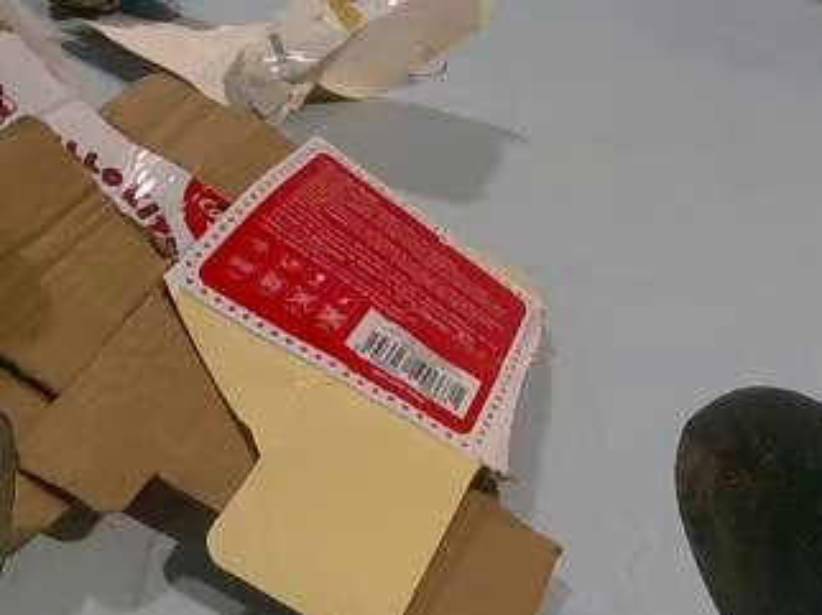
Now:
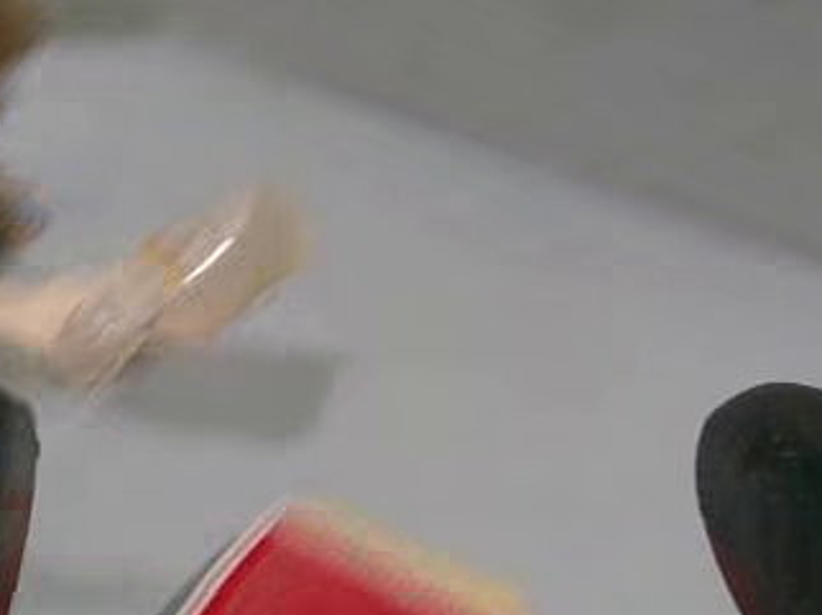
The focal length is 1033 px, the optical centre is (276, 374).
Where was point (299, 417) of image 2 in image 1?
[465, 184]
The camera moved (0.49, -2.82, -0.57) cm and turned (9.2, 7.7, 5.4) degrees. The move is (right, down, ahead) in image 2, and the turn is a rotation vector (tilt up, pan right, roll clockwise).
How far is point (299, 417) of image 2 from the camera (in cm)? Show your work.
Same point in image 1: (465, 184)
Lens distortion: small
With the camera's turn undone = (465, 184) rotated by (-9.2, -7.7, -5.4) degrees = (312, 344)
Disparity in y = 344 − 417 = -73 px
Pixels from centre = 344 − 374 = -30 px
Depth = (focal length × move down − pixels from centre × move ahead) ÷ disparity = (1033 × (-2.82) − (-30) × (-0.57)) ÷ (-73) = (-2913.06 − 17.1) ÷ (-73) = -2930.16 ÷ (-73) = 40.1 cm
